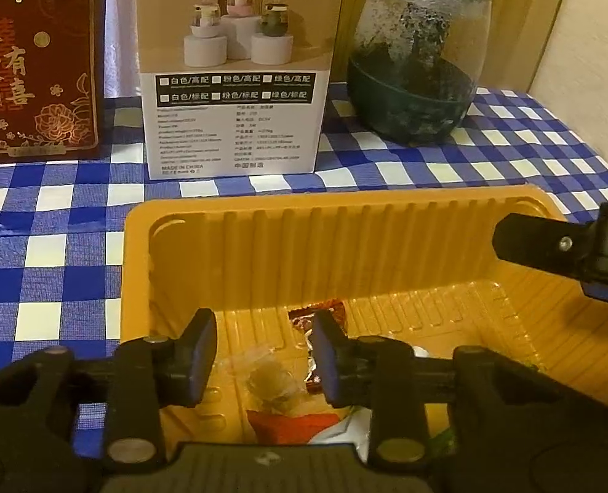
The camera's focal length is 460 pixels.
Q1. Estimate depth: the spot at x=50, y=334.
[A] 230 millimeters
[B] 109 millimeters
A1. A

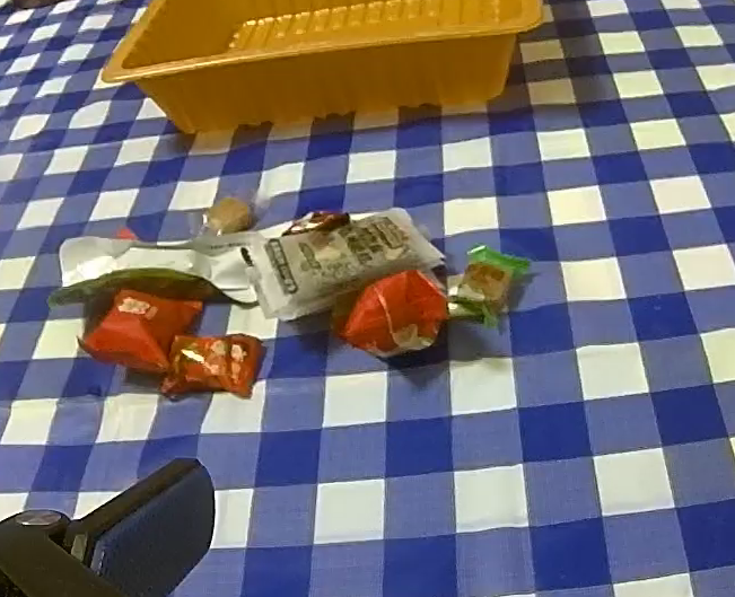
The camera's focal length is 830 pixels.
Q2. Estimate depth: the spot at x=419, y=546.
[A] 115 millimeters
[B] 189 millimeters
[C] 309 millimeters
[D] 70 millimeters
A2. C

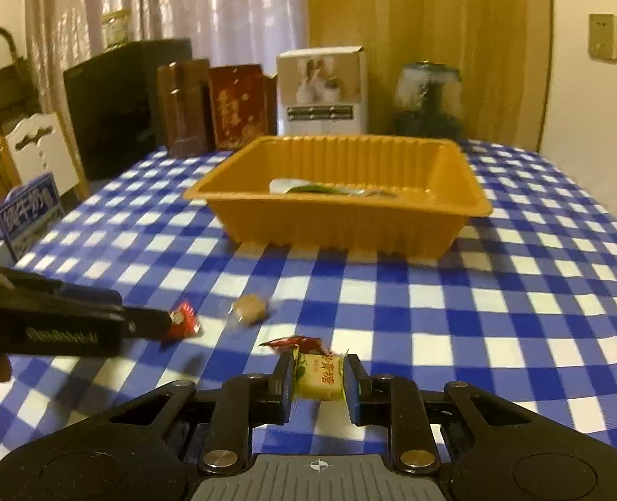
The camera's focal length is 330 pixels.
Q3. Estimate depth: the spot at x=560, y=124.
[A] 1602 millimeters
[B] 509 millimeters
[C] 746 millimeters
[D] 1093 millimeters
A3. B

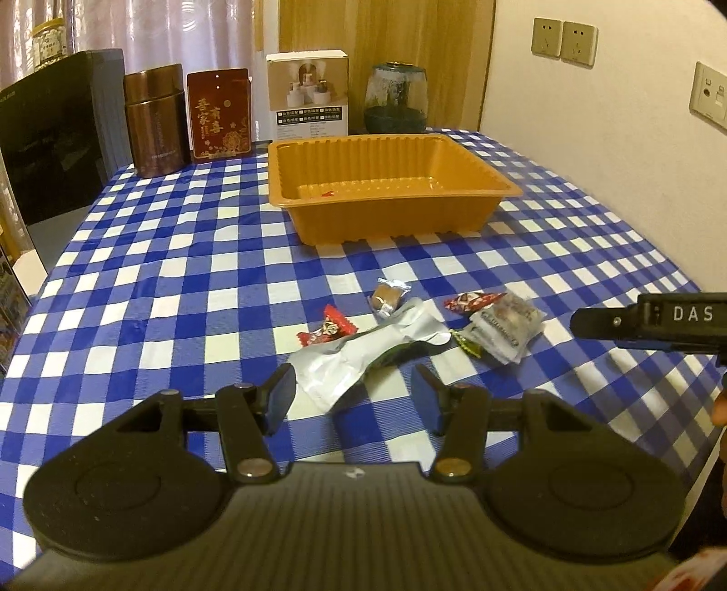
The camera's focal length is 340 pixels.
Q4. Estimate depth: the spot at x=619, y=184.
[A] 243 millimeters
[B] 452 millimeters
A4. B

